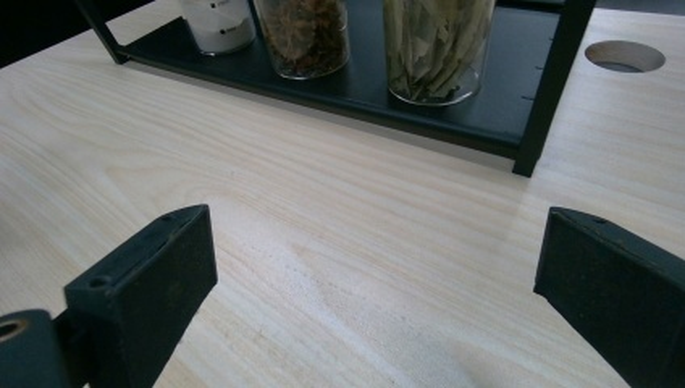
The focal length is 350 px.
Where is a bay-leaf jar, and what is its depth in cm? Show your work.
Pixel: (437, 29)
Edges: (386, 52), (485, 52)
Size in pixels = 485 - 386 = 99 px
Physical size: about 5.9 cm
Distance from the camera = focal length * physical size / size in pixels = 350 * 5.9 / 99 = 20.9 cm
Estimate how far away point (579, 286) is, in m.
0.080
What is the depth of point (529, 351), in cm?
13.3
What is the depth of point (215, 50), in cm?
31.5
